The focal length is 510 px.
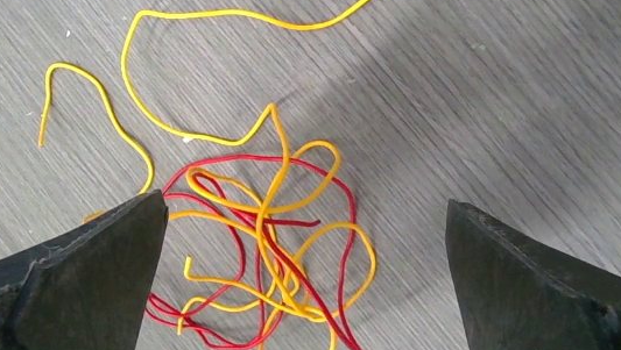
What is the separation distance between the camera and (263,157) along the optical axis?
21.2cm

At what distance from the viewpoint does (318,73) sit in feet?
0.66

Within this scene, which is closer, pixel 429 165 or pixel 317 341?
pixel 429 165

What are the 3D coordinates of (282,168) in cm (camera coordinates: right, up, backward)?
(-1.1, 0.3, -20.6)

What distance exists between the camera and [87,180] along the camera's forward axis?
26.7cm

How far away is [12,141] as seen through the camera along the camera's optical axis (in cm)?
28.1

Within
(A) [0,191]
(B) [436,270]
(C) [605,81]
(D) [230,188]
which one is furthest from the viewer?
(A) [0,191]

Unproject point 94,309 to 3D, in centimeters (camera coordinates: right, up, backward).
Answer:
(-4.5, -2.8, -10.5)

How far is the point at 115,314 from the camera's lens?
0.12m

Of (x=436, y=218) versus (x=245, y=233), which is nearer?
(x=436, y=218)

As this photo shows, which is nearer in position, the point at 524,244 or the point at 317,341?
the point at 524,244

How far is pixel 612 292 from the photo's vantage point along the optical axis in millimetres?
79

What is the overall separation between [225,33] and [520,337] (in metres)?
0.16

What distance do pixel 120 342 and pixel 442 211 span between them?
0.13 metres

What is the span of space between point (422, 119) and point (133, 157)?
14.4cm

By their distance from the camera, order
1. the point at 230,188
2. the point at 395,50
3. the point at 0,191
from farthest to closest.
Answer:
1. the point at 0,191
2. the point at 230,188
3. the point at 395,50

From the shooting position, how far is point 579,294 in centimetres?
7.9

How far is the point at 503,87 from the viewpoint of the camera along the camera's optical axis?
0.575 feet

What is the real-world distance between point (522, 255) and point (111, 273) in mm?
87

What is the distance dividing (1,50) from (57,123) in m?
0.05

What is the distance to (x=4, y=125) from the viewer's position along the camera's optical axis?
0.916ft

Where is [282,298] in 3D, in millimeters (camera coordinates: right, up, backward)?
(-13, -58, -240)

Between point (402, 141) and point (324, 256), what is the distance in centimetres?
6.4
